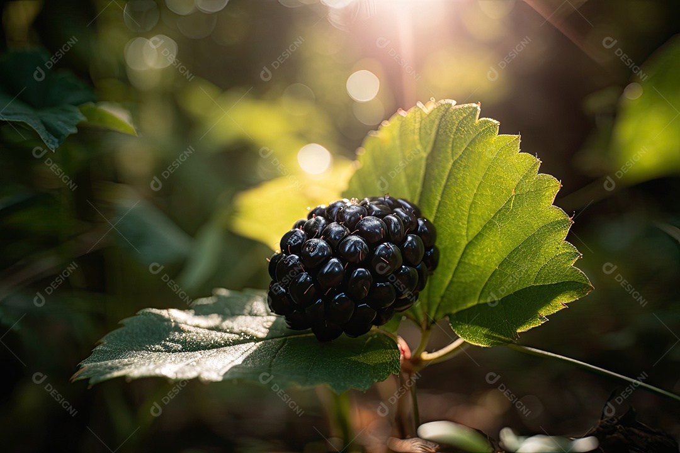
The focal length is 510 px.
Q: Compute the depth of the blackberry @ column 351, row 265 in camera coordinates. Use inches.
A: 2.8
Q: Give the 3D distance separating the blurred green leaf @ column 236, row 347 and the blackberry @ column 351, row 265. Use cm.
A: 2.0
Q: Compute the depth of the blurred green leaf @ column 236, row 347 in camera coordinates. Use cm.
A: 7.2
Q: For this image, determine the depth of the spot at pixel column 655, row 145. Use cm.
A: 10.7
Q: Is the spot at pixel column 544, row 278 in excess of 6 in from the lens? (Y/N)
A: N
